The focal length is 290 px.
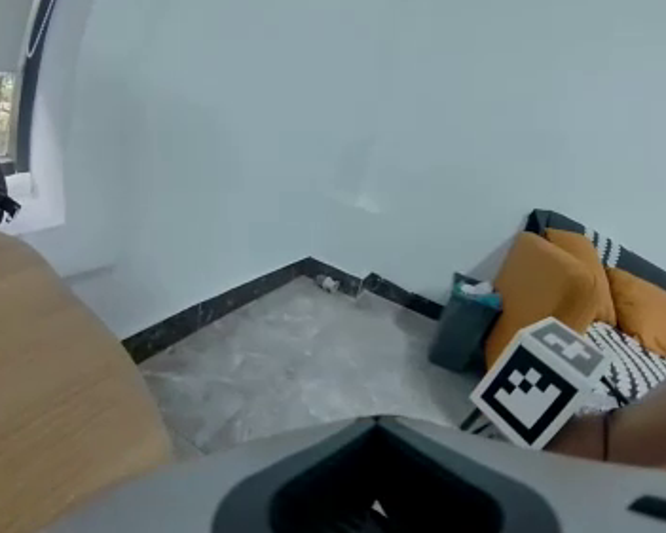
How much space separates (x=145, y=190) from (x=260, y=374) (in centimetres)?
49.8

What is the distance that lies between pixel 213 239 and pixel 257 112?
12.85 inches

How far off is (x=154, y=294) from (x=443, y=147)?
3.322 ft

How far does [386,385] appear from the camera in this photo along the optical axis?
0.760 metres

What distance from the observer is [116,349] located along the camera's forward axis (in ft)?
0.445

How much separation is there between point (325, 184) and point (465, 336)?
0.758m

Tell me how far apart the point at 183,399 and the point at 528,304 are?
2.810 ft

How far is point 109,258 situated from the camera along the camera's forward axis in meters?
0.466

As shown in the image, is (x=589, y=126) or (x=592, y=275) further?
(x=589, y=126)

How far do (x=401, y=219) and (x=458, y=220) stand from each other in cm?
22.3

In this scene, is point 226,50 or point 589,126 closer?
point 226,50

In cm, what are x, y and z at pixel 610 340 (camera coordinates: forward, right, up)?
(53.3, 71.9, -19.0)

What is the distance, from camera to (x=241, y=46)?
50.3 cm

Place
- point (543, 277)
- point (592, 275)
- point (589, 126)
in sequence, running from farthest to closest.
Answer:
point (589, 126) > point (543, 277) > point (592, 275)

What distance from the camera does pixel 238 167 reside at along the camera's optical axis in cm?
67.3

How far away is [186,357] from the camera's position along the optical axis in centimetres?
69.2

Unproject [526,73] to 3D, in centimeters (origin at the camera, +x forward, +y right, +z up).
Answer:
(76.5, 65.5, 69.7)

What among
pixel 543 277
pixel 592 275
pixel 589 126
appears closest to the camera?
pixel 592 275

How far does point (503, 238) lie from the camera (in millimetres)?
971

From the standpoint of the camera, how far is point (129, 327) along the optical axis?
0.564 meters

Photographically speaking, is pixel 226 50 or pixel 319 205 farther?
pixel 319 205

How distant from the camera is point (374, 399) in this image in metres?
0.705

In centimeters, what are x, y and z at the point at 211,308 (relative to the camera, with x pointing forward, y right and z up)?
(80.6, -35.3, -11.8)
